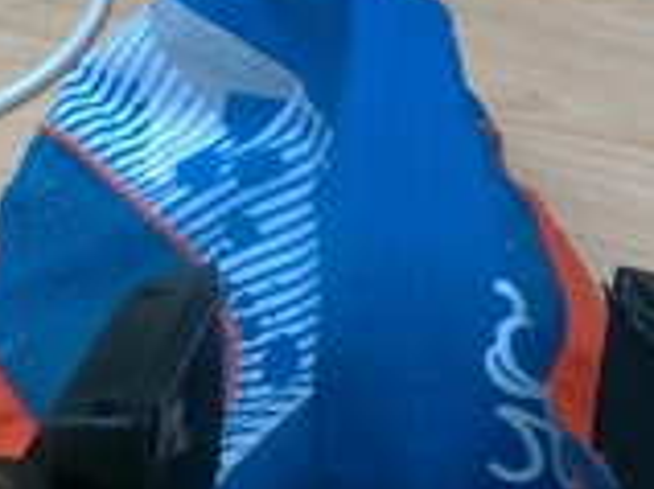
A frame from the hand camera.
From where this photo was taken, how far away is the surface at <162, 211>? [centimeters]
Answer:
19.0 cm
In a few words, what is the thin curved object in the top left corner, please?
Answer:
A white cable or cord
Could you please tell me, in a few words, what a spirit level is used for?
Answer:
Checking if surfaces are level
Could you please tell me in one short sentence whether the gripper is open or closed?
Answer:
The gripper is open.
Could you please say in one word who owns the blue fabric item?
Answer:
Unknown
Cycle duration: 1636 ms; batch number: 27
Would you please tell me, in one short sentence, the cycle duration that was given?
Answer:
The cycle duration is 1636 ms.
